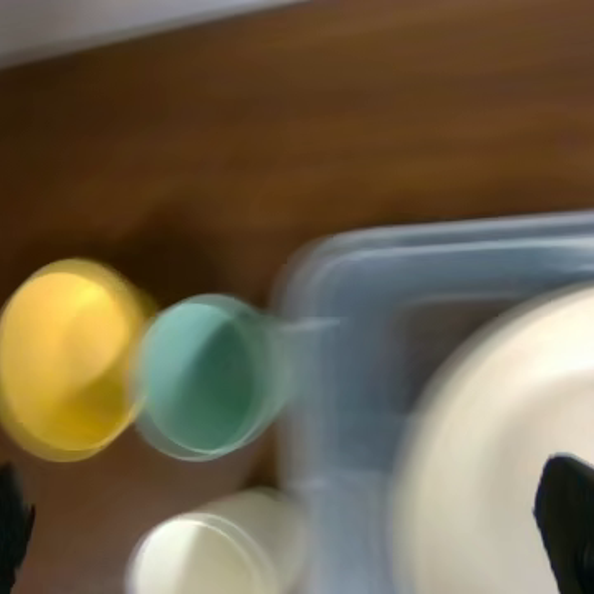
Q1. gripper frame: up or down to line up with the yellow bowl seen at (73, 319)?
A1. You'd move down.

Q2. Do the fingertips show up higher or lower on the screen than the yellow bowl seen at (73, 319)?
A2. In the image, the fingertips appear lower than the yellow bowl seen at (73, 319).

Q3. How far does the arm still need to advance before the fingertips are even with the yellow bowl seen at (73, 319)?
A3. 0.275 m or so.

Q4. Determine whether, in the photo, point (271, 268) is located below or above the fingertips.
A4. In the photo, point (271, 268) is above the fingertips.

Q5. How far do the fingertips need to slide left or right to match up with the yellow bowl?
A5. Probably 0.159 m to the left.

